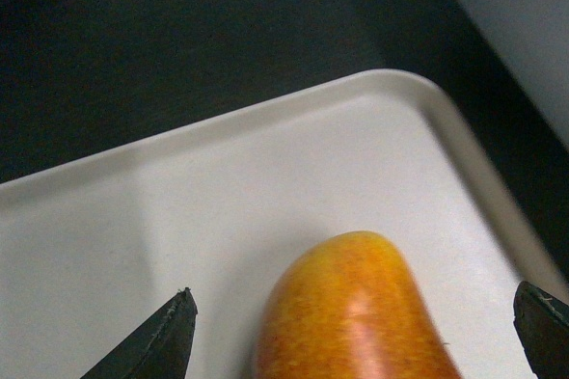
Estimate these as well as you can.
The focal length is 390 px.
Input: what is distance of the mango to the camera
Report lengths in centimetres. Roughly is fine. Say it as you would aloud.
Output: Nine centimetres
